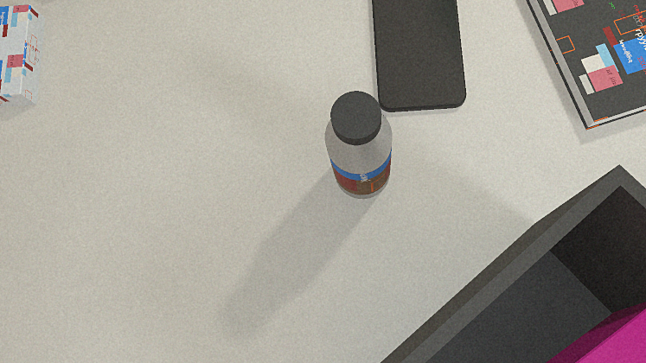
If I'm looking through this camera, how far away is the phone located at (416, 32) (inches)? 19.7 in.
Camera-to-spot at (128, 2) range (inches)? 21.4 in.
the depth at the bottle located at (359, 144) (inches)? 14.3 in.
